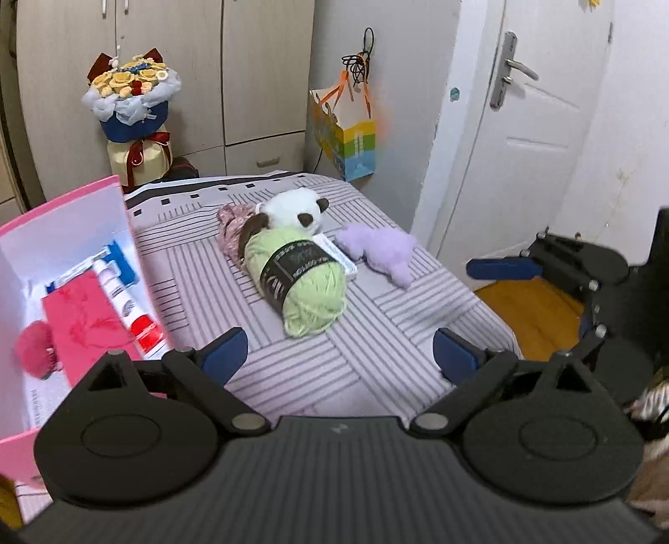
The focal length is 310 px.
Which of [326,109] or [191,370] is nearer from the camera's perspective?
[191,370]

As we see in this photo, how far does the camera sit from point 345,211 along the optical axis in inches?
19.83

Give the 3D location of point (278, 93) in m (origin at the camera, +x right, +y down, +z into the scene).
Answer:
(-0.220, -0.612, 1.029)

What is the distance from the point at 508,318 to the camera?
1.220 metres

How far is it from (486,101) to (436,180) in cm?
26.0

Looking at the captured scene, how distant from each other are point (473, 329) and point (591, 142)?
4.363 feet

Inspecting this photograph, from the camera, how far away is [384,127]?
823mm

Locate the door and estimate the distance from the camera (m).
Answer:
(540, 138), 0.849 m

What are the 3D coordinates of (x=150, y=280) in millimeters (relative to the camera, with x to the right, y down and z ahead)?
(-229, 27, 333)

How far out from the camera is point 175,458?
44 mm

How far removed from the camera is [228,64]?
853 millimetres

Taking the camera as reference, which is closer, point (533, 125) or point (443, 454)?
point (443, 454)

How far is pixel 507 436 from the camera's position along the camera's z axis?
4.9 centimetres

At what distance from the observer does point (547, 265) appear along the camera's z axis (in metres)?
0.189

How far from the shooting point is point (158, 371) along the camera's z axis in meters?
0.079

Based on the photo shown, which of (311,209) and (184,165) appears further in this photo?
(184,165)

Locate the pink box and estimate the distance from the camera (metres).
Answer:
(80,293), 0.261 metres

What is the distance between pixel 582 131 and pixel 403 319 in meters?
1.304

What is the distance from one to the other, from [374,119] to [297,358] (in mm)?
760
